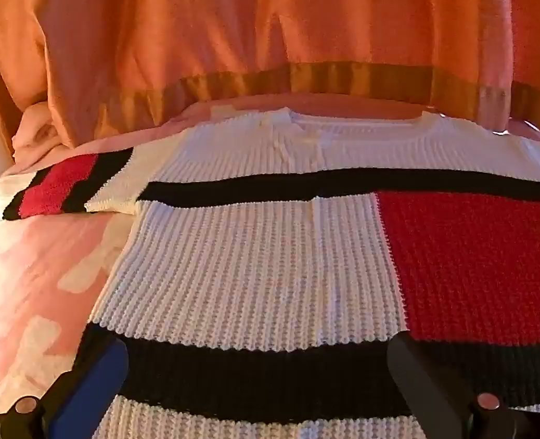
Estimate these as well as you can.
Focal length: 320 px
- Not the pixel distance, the real one: how far is the spot at (303, 273) from the spot at (462, 184)?
- 215 mm
- How far is the spot at (362, 266) from me, looking through this camera?
- 248 mm
- Between the spot at (290, 36) and the spot at (511, 366), what's closest to the camera?
- the spot at (511, 366)
- Can you tell how far the spot at (303, 273) is from the camera?
- 251 mm
- What depth does the camera see the spot at (498, 134) at?
- 392 mm
- What's the straight distance from the spot at (498, 134) over to the spot at (290, 36)?
- 347 mm
- How far does the spot at (462, 184) lie from the point of view of this shot?
- 313 mm
